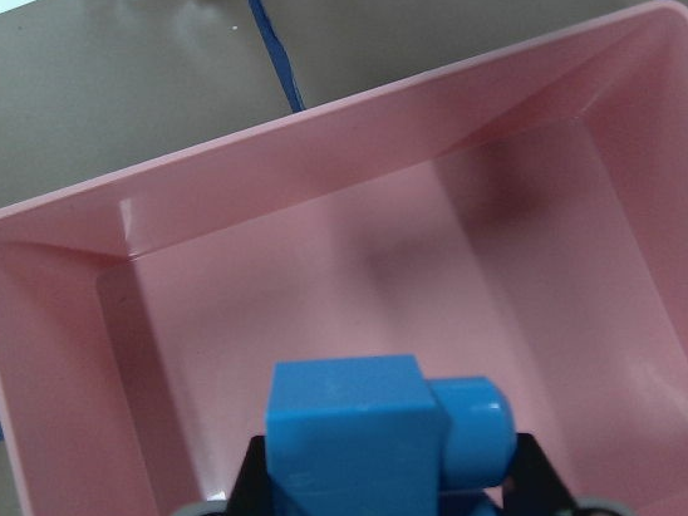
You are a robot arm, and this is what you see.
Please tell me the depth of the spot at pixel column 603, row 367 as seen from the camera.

Approximately 329 millimeters.

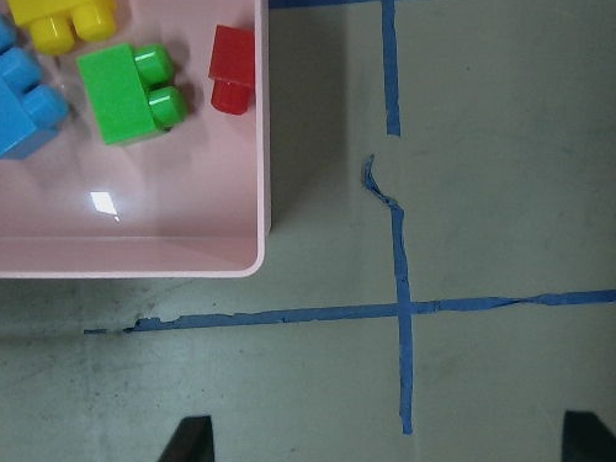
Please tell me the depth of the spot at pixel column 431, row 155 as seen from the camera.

Approximately 427 millimeters.

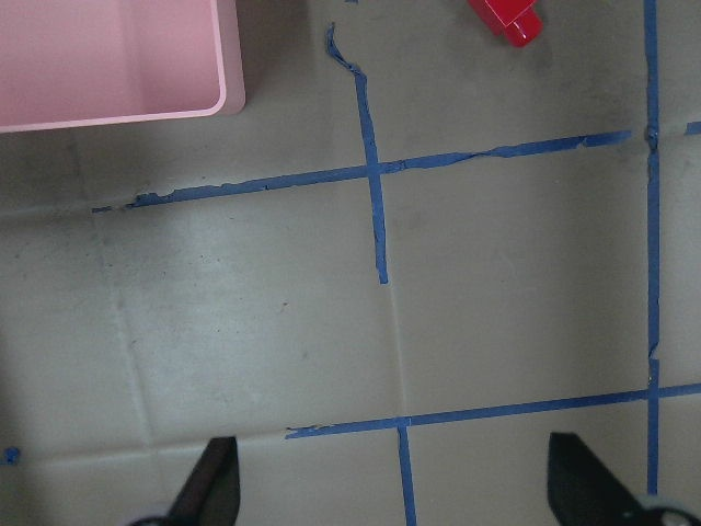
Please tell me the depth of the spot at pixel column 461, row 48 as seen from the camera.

Approximately 417 millimeters.

